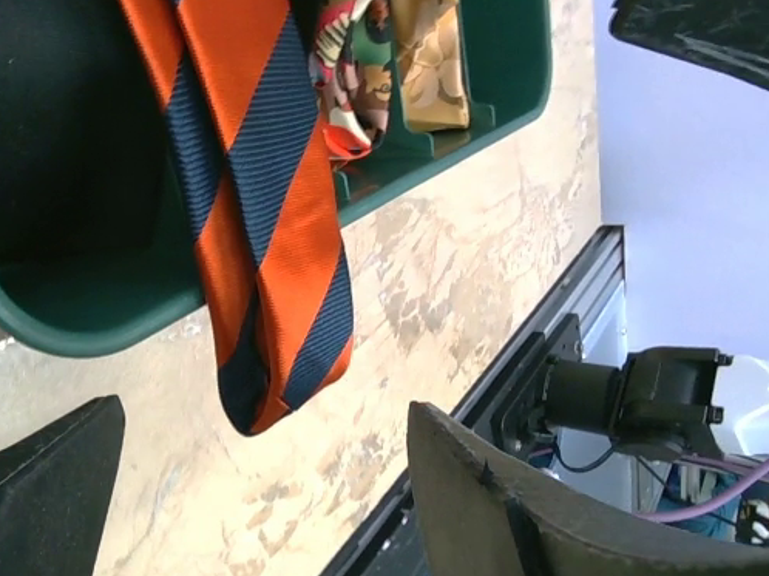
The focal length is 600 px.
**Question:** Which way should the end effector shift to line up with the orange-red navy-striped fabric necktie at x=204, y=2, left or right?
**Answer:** left

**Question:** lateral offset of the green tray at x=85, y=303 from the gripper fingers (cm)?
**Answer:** left: 4.2 cm

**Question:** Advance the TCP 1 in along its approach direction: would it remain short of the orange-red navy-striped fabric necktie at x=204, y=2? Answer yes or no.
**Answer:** yes

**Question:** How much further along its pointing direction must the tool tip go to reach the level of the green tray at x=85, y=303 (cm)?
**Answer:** 1.7 cm

